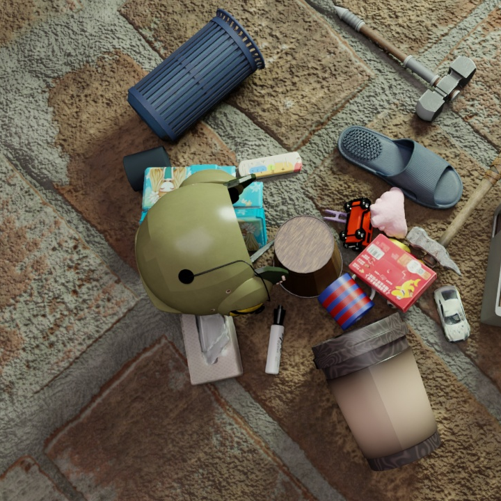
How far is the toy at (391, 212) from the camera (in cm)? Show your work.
Endpoints: (392, 187), (392, 237)
True span ≈ 9.3 cm
Span in pixels = 237 - 187 = 50 px
Focal length ≈ 640 px
Depth = focal length * true span / span in pixels = 640 * 9.3 / 50 = 119.0 cm
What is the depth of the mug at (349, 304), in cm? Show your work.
Endpoints: (331, 283), (360, 318)
True span ≈ 8.5 cm
Span in pixels = sqrt((360 - 331)^2 + (318 - 283)^2) = 45 px
Depth = focal length * true span / span in pixels = 640 * 8.5 / 45 = 120.9 cm
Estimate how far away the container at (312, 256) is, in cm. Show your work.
Endpoints: (308, 215), (308, 298)
True span ≈ 14.7 cm
Span in pixels = 298 - 215 = 83 px
Depth = focal length * true span / span in pixels = 640 * 14.7 / 83 = 113.3 cm
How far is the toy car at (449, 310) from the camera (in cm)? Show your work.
Endpoints: (443, 286), (460, 341)
True span ≈ 10.6 cm
Span in pixels = sqrt((460 - 443)^2 + (341 - 286)^2) = 58 px
Depth = focal length * true span / span in pixels = 640 * 10.6 / 58 = 117.0 cm
